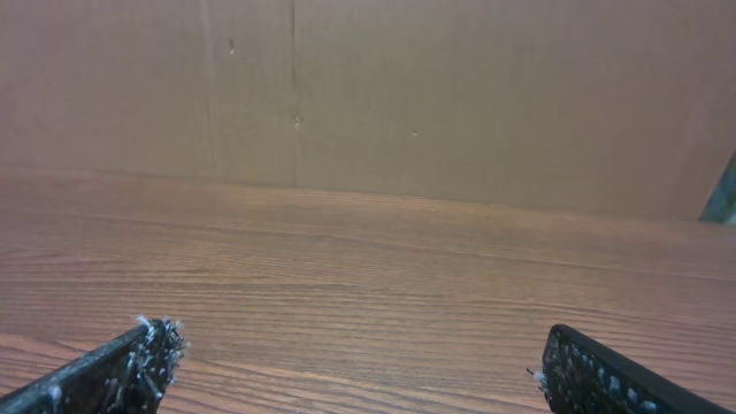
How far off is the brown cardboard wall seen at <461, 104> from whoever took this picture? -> Around 569 millimeters.
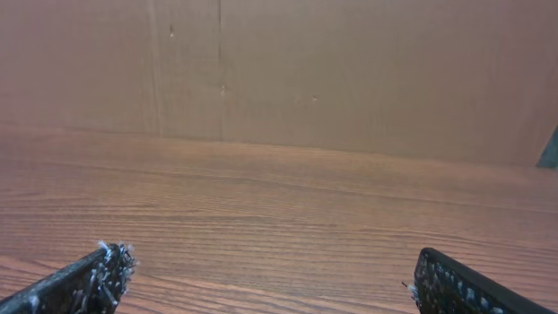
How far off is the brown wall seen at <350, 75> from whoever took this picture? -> Around 569 millimeters.
